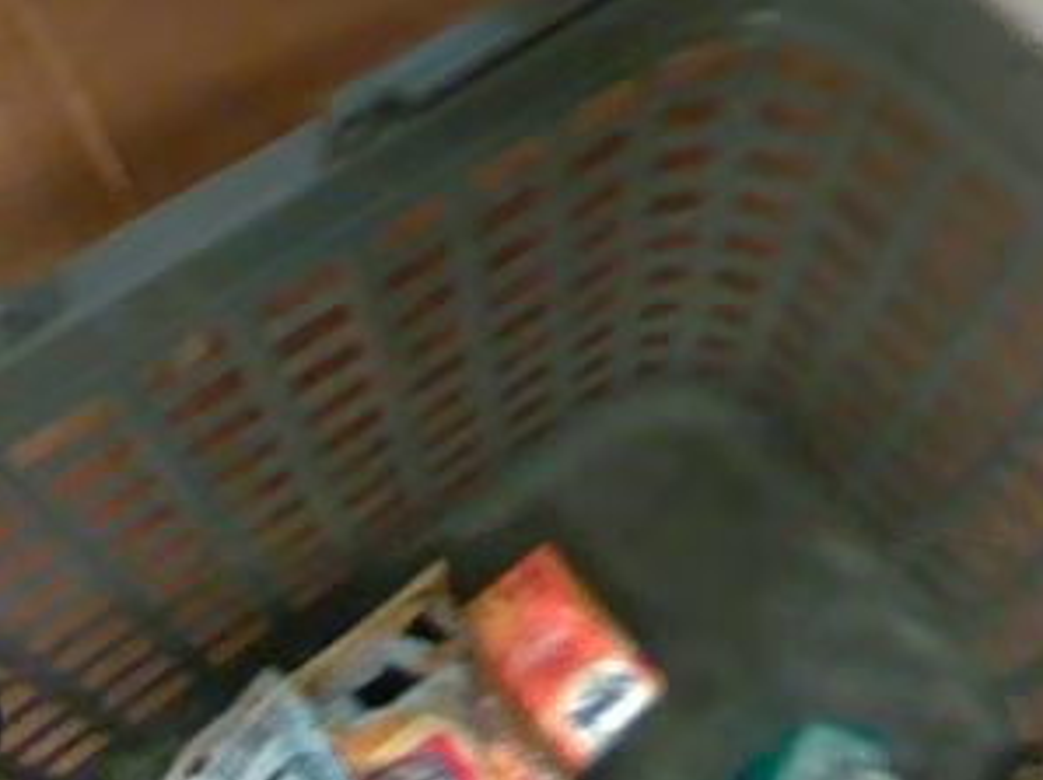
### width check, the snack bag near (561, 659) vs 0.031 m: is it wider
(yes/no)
Yes.

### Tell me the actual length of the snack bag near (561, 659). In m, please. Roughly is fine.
0.08

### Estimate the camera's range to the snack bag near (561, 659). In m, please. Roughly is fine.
0.44

